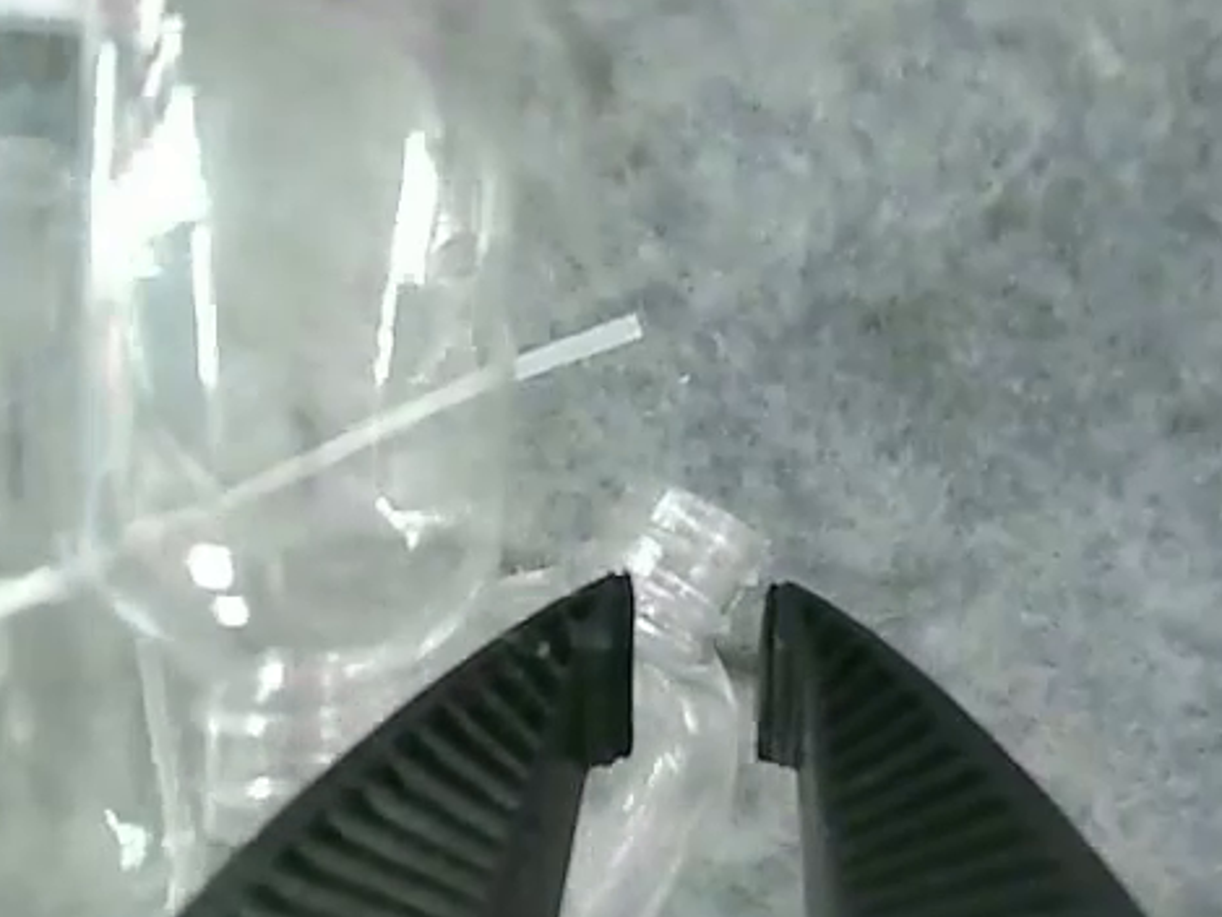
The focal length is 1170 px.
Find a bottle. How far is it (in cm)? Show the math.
Position in the image: (295, 58)
Opposite edges: (86, 322), (506, 327)
Size in pixels = √((506 - 86)² + (327 - 322)²) = 420 px
Physical size ≈ 5.7 cm
Depth = focal length · physical size / size in pixels = 1170 · 5.7 / 420 = 15.9 cm
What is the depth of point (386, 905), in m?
0.086
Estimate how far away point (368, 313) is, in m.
0.155
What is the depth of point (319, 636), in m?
0.157
